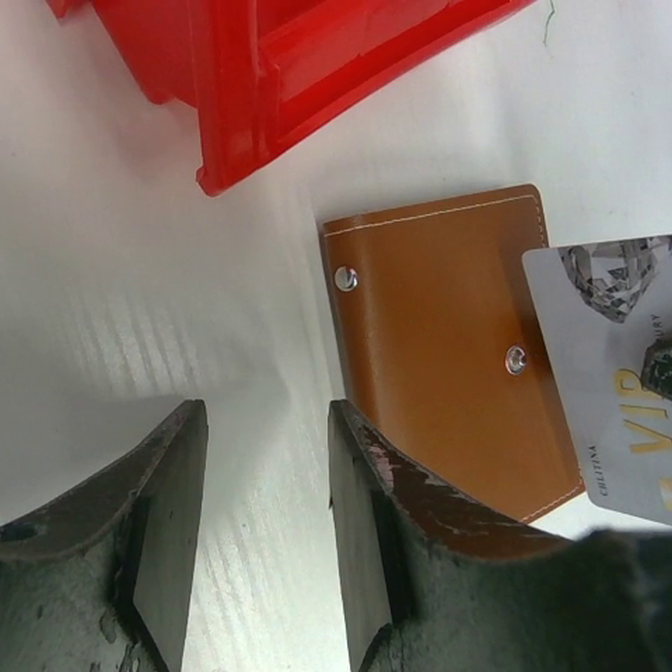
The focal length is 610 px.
How much more forward travel do the fingers need to be level with the credit card at (622,301), in m?
Answer:
Approximately 0.021 m.
Align with the credit card at (622,301): left or right?
Answer:
Right.
